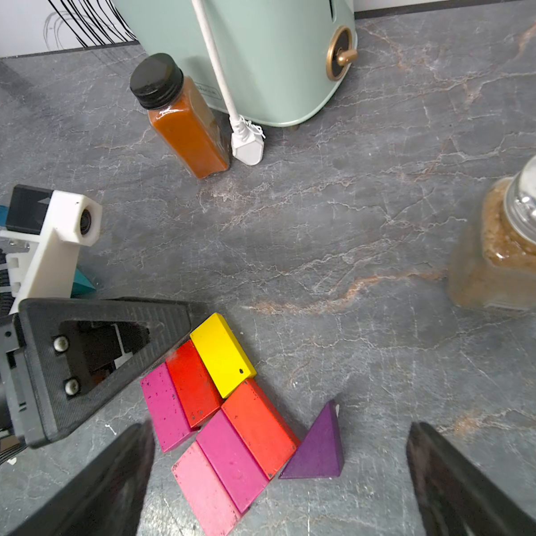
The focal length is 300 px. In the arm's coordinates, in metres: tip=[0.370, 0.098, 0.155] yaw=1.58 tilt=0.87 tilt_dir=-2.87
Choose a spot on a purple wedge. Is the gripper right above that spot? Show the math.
Purple wedge: at (318, 445)
Where the gripper would land: (333, 414)
Gap right in the image ≈ -0.010 m
Gap up in the image ≈ -0.018 m
Image right, in the arm's axes = (cos(yaw), sin(yaw)) = (cos(1.58), sin(1.58)) = (-0.009, 1.000)
Image up, in the arm's axes = (-sin(yaw), cos(yaw)) = (-1.000, -0.009)
Move = gap right × image right + gap up × image up = -0.010 × (-0.009, 1.000) + (-0.018) × (-1.000, -0.009) = (0.018, -0.010) m
Goal = tip + move = (0.370, 0.098) + (0.018, -0.010) = (0.388, 0.088) m
Distance to move = √(0.018² + (-0.010)²) = 0.021 m
Lined up (within 0.02 m)? 0.021 ≥ 0.02, so no
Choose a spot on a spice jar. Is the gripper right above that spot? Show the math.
Spice jar: at (533, 232)
Where the gripper would land: (333, 414)
Gap right in the image ≈ 0.100 m
Gap up in the image ≈ 0.073 m
Image right, in the arm's axes = (cos(yaw), sin(yaw)) = (cos(1.58), sin(1.58)) = (-0.009, 1.000)
Image up, in the arm's axes = (-sin(yaw), cos(yaw)) = (-1.000, -0.009)
Move = gap right × image right + gap up × image up = 0.100 × (-0.009, 1.000) + 0.073 × (-1.000, -0.009) = (-0.074, 0.099) m
Goal = tip + move = (0.370, 0.098) + (-0.074, 0.099) = (0.296, 0.197) m
Distance to move = √((-0.074)² + 0.099²) = 0.124 m
Lined up (within 0.02 m)? 0.124 ≥ 0.02, so no
